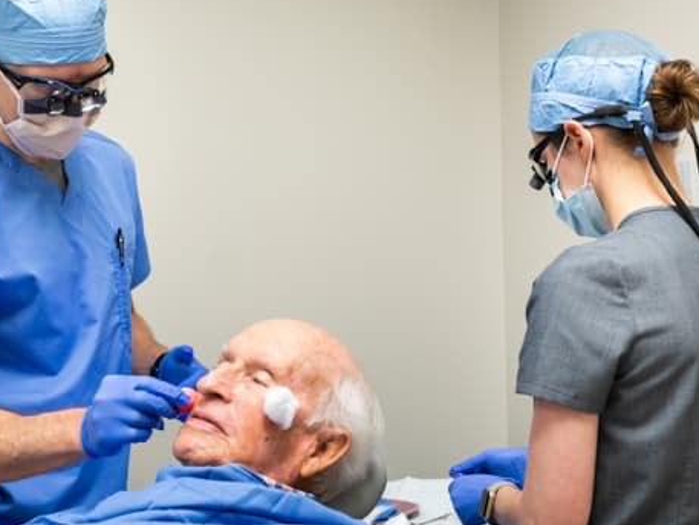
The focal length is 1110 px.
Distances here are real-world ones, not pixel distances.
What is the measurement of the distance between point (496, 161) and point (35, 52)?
1.53 metres

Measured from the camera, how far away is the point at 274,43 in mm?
2680

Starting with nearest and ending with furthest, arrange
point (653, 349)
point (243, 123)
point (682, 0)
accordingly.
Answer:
point (653, 349)
point (682, 0)
point (243, 123)

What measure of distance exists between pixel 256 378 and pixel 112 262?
42 centimetres

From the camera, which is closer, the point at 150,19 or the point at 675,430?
the point at 675,430

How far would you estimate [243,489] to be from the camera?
4.66 feet

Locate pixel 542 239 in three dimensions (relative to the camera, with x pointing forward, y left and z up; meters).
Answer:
(2.71, -0.46, 0.05)

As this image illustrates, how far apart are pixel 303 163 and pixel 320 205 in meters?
0.11

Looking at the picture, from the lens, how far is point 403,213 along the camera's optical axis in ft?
9.24

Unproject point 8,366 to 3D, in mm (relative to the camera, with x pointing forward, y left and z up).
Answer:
(1719, 542, -165)

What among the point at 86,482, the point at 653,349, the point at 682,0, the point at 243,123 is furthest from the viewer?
the point at 243,123

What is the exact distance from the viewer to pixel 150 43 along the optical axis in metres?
2.56

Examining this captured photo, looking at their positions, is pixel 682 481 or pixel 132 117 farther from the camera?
pixel 132 117

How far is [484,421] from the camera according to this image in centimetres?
289

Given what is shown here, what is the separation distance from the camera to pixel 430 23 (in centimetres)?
284

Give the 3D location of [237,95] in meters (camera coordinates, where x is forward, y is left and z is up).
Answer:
(2.64, 0.27, 0.40)

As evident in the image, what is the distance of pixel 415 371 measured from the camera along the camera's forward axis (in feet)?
9.28

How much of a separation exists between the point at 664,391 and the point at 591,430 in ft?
0.33

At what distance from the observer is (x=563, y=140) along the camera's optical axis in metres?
1.63

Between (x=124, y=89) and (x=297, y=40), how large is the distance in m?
0.45

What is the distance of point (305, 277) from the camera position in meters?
2.72

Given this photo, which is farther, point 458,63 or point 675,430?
point 458,63

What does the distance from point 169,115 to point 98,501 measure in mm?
1070
